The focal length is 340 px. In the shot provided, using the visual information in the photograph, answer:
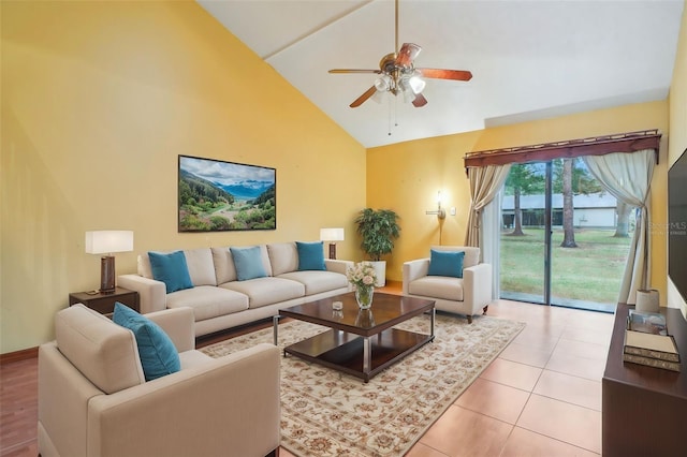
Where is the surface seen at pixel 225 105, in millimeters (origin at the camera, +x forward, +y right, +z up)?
(4738, -1619, 1693)

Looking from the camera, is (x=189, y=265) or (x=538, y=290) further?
(x=538, y=290)

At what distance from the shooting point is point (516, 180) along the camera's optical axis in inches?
214

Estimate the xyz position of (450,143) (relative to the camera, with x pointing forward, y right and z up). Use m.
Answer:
(5.97, 1.85, 1.48)

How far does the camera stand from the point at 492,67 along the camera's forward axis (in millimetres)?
4230

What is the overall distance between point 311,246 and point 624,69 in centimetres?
441

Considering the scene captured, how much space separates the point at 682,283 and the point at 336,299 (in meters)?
2.66

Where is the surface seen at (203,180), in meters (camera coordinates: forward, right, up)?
(4.51, -1.84, 0.63)

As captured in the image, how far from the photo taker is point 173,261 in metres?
3.78

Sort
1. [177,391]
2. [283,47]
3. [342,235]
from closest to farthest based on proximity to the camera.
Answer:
1. [177,391]
2. [283,47]
3. [342,235]

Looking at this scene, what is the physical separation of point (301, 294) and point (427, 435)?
104 inches

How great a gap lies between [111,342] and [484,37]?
436cm

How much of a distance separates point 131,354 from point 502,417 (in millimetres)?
2195

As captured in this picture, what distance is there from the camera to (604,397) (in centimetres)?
157

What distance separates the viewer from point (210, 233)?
15.2 feet

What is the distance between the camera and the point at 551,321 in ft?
14.3

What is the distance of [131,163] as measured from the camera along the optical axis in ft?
12.7

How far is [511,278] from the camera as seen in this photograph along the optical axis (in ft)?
18.2

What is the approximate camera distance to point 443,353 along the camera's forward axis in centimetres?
325

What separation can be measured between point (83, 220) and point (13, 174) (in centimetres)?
66

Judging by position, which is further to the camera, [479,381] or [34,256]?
[34,256]

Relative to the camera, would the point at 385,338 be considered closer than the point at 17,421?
No

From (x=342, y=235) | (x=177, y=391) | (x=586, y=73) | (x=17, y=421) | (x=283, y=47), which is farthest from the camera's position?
(x=342, y=235)
